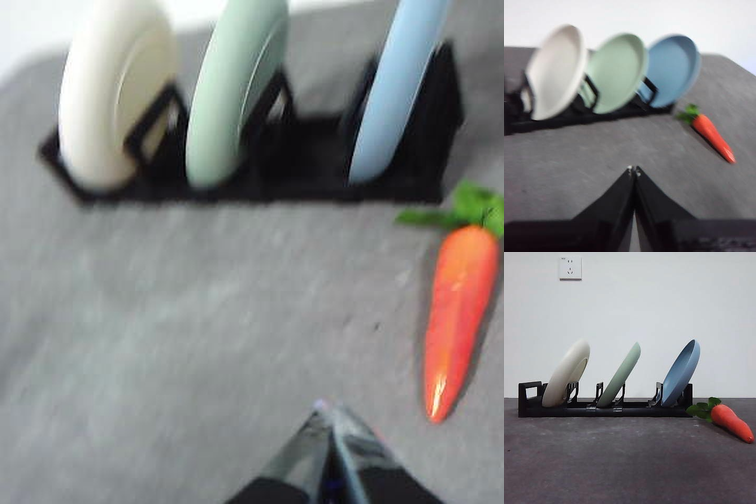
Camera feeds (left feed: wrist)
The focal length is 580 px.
Side offset from my fingertips to the green plate at (234, 89)? Left: 72 mm
State whether the carrot at (460, 312) appears left or right of the gripper. Right
up/down in my cam frame to face the green plate at (234, 89) Up
How much reach is still needed along the approach axis to get level with the green plate at (234, 89)? About 350 mm
Approach-axis distance from fingertips to the carrot at (460, 312), please. About 236 mm
